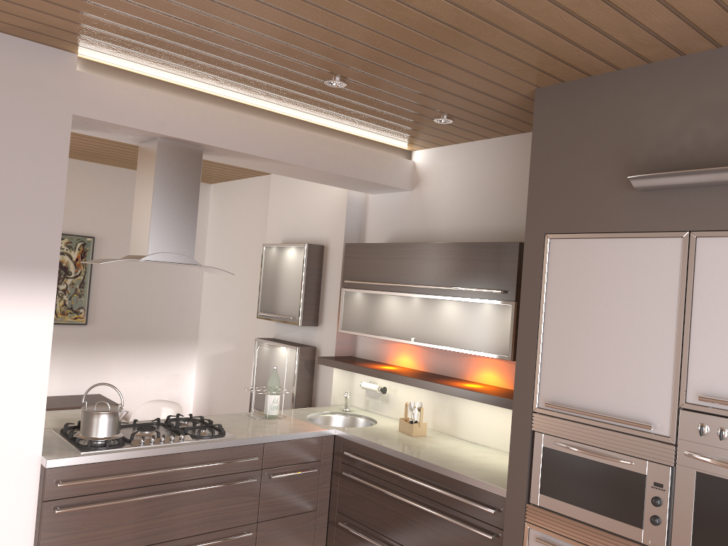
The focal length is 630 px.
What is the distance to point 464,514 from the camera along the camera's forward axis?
299 cm

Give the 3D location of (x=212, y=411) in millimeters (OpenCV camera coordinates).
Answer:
(-1455, 1339, 6073)

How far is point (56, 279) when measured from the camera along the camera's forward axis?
9.20 feet

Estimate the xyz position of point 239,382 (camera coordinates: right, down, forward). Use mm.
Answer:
(-1136, 1000, 5742)

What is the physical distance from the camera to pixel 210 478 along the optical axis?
10.6ft

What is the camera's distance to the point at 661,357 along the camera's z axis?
2311mm

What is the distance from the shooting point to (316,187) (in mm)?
4795

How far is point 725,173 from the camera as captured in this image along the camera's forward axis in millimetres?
2110

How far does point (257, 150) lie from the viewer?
344cm

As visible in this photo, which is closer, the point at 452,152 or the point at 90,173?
the point at 452,152

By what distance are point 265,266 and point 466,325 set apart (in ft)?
6.87

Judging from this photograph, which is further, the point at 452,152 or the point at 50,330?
the point at 452,152

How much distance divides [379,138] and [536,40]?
1.75m

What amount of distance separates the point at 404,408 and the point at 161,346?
10.0 ft

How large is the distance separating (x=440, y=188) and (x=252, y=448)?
195cm

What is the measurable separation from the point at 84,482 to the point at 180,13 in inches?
79.7

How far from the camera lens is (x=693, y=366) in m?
2.23

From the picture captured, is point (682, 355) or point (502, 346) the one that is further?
point (502, 346)

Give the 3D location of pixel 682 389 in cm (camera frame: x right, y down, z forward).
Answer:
(113, 41, 224)

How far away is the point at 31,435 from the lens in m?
2.76

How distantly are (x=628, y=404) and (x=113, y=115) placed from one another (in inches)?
101

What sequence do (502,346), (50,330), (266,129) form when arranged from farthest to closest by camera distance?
1. (266,129)
2. (502,346)
3. (50,330)

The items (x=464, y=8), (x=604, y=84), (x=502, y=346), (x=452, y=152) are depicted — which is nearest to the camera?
(x=464, y=8)
